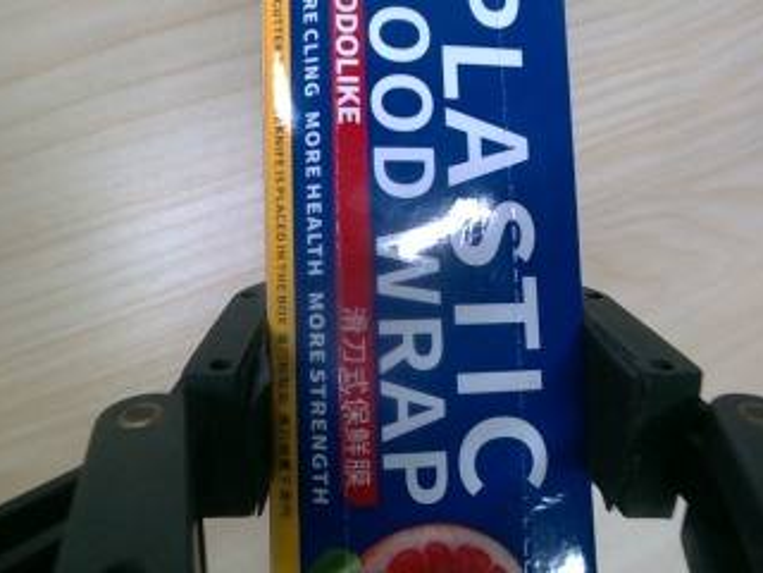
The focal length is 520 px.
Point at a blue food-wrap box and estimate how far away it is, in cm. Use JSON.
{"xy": [425, 306], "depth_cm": 8.7}
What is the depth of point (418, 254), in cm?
8.8
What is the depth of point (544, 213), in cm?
9.1
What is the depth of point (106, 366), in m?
0.159
